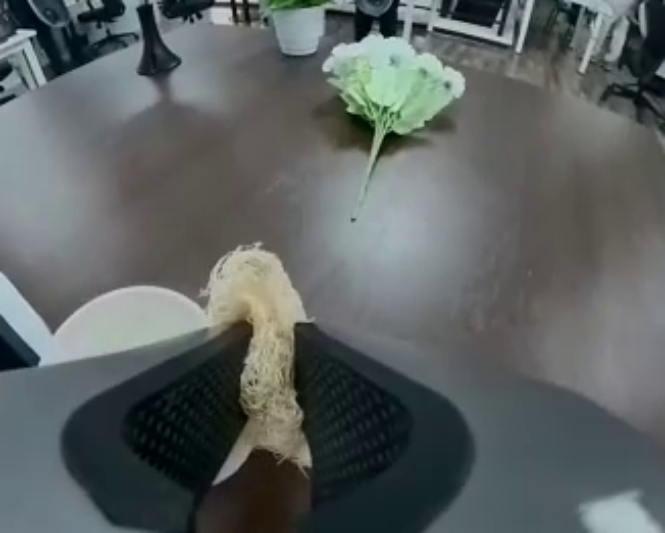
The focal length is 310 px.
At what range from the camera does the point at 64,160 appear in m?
0.30

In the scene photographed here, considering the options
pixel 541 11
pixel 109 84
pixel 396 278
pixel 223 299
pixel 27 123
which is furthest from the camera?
pixel 541 11

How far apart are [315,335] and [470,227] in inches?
8.64

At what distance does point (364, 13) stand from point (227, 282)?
2670 millimetres

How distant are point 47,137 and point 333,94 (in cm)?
46.0

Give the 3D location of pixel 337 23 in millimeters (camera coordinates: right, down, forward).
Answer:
(146, -2647, 2740)

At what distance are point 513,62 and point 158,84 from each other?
316.0 cm

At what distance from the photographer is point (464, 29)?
8.666 feet

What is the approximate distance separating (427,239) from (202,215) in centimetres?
20.2

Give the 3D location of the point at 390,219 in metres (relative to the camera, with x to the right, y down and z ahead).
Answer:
(0.052, -0.040, 0.277)

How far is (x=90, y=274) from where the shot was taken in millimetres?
221

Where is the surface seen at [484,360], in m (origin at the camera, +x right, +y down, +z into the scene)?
(0.103, 0.067, 0.211)

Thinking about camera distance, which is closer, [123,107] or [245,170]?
[245,170]

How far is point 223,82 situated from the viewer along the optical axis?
0.43m

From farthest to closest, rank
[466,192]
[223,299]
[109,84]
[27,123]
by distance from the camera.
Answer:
[109,84]
[27,123]
[466,192]
[223,299]

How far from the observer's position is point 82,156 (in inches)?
12.03

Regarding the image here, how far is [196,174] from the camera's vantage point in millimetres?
298

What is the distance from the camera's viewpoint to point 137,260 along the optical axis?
235 mm

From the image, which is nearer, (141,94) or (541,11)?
(141,94)

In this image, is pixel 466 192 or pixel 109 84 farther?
pixel 109 84

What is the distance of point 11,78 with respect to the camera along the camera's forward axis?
165.8 centimetres

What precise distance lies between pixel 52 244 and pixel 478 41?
3819mm

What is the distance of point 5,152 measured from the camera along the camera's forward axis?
0.30m
